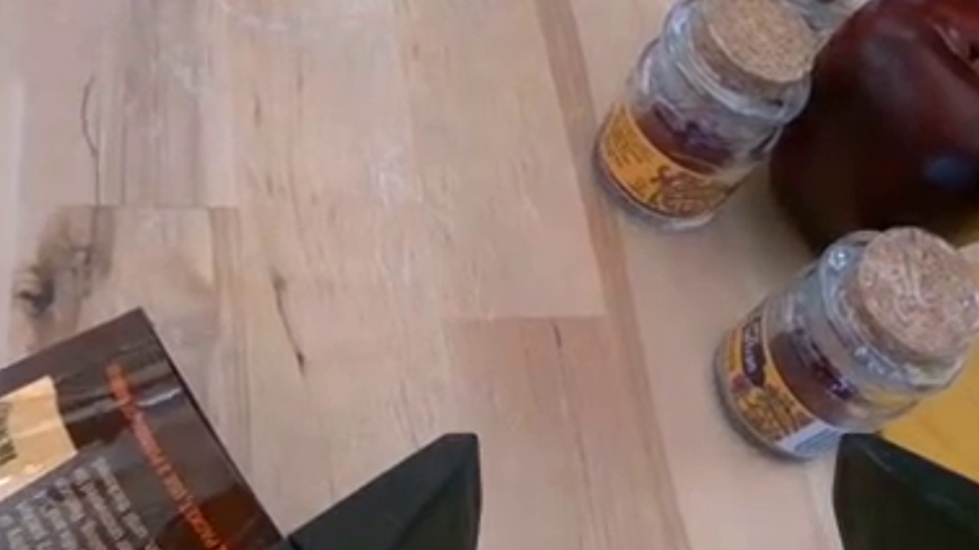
Turn this picture through a full turn: is the dark red round apple then on the right or left of it? right
Hooking the dark red round apple and towing it leftward across the picture would take it which way, toward the centre or away from the centre? toward the centre
